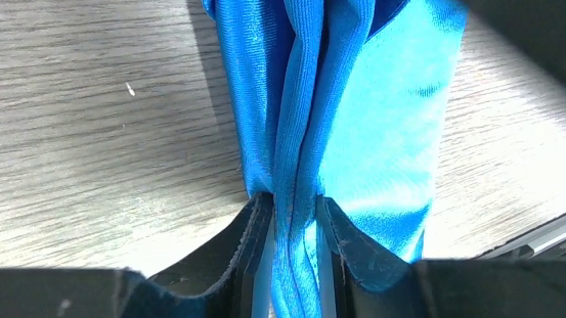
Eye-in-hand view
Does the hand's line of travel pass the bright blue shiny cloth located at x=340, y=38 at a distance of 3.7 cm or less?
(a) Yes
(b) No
b
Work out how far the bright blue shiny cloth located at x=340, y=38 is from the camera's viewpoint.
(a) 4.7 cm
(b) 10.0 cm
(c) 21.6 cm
b
